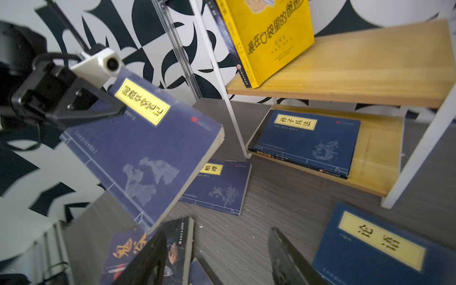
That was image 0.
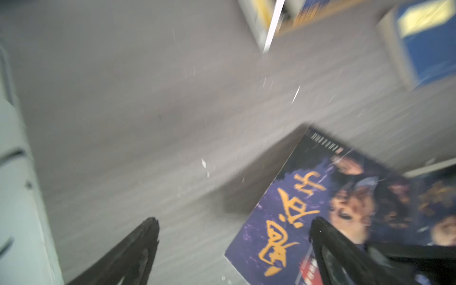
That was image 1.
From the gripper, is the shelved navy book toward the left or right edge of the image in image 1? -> right
